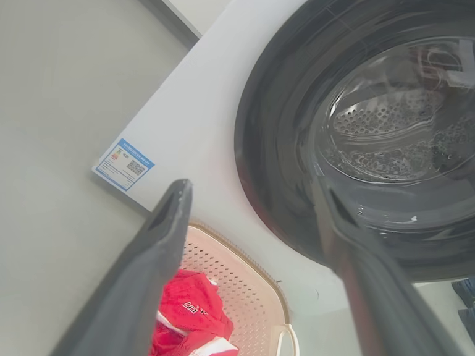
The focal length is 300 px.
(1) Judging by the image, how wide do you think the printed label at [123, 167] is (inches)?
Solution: Something like 2.6 in.
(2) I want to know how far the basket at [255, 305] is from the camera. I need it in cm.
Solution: 56.1 cm.
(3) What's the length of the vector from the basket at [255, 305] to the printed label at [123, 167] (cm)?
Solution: 34.4 cm or so.
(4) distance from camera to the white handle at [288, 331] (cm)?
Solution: Looks like 52.2 cm.
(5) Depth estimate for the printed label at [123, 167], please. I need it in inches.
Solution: 20.5 in from the camera.
